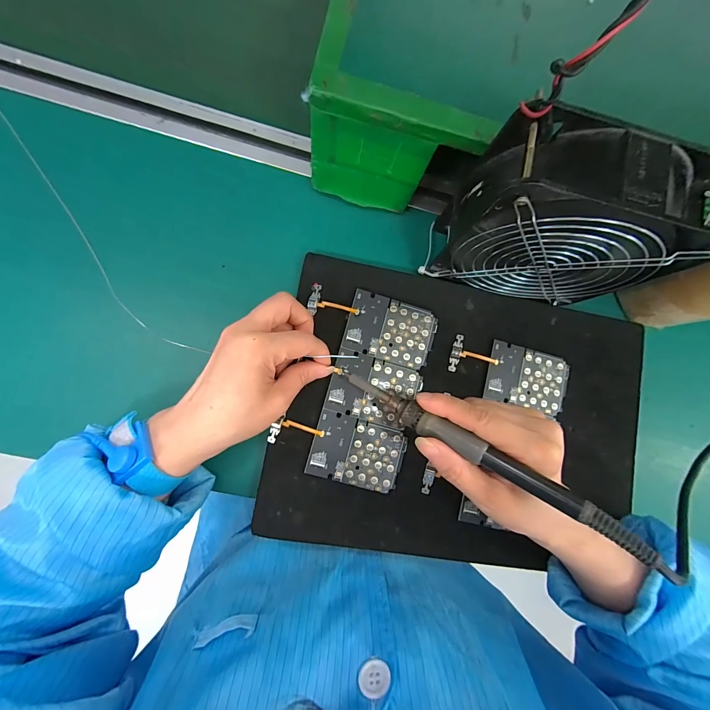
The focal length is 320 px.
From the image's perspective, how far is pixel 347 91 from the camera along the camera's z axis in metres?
0.201

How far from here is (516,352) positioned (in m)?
0.300

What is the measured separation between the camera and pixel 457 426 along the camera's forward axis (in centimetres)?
20.9

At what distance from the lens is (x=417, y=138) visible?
0.716 feet

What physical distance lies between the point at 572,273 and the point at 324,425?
234 mm

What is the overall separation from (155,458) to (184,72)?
0.659 metres

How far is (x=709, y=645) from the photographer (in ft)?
0.703

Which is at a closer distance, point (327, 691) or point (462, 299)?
point (327, 691)

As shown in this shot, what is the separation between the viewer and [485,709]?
190mm

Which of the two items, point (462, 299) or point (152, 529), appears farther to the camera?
point (462, 299)

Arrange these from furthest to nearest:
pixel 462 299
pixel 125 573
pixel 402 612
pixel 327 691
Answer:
pixel 462 299 > pixel 402 612 > pixel 125 573 > pixel 327 691

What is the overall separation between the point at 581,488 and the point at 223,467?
32.4 cm

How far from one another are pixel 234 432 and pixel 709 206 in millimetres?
331

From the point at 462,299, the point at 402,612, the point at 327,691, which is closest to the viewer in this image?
the point at 327,691

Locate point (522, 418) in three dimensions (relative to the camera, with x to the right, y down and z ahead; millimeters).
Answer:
(111, 42, 208)

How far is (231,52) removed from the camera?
0.556 m

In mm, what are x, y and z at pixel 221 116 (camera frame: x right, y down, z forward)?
(-126, -225, 297)

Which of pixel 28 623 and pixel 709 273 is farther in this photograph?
pixel 709 273

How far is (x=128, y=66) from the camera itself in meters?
0.495

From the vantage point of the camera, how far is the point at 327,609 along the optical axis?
0.230 meters

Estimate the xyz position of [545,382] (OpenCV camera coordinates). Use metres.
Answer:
(0.181, 0.026, 0.299)

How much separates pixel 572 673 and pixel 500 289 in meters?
0.297

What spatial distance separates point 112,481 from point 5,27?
588 millimetres
